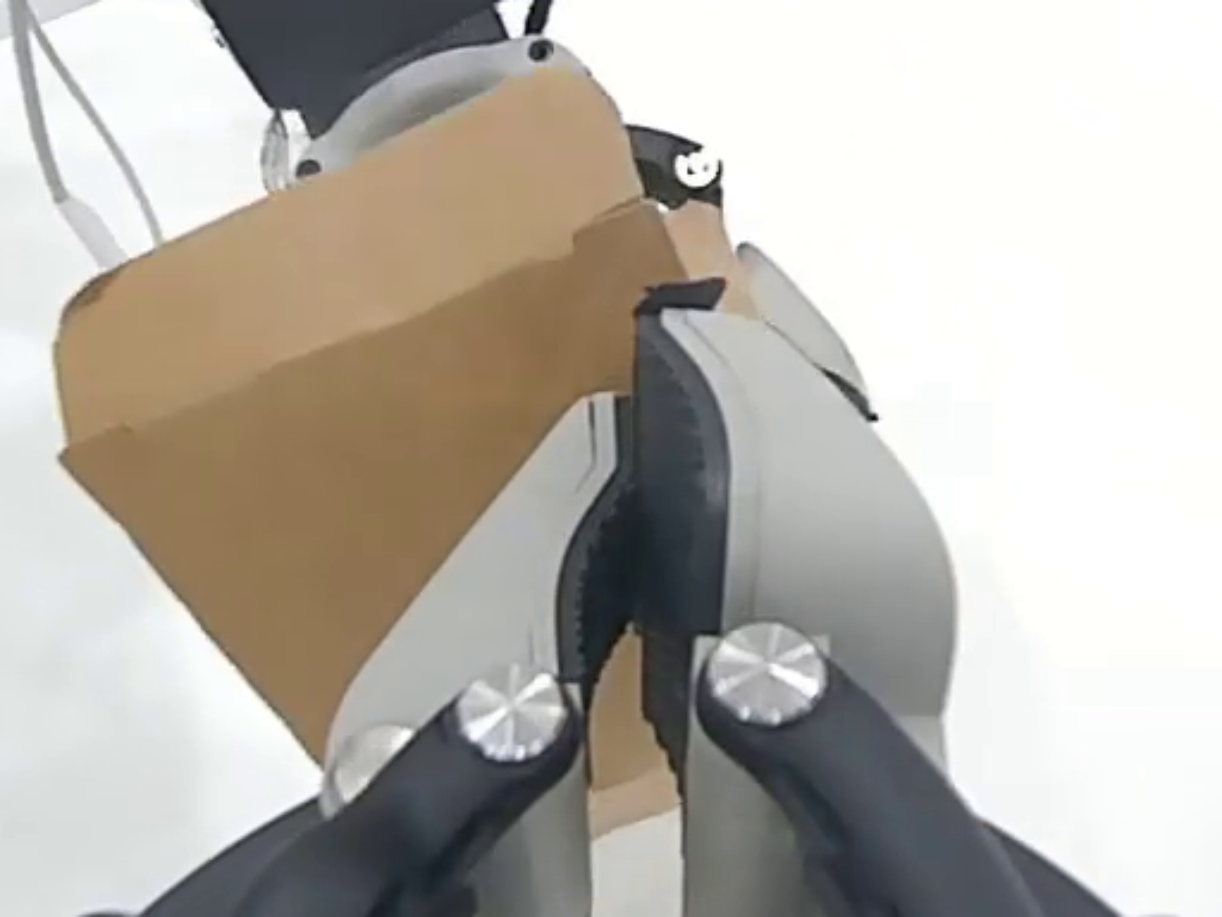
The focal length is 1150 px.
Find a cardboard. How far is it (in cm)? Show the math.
Pixel: (297, 399)
Edges: (154, 568), (624, 127)
Apparent span = √((624 - 154)² + (568 - 127)²) = 645 px
True span ≈ 8.4 cm
Distance from the camera = focal length × true span / apparent span = 1150 × 8.4 / 645 = 15.0 cm
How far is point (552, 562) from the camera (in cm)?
10.1
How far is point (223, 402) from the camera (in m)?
0.143
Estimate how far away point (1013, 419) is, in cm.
35.2
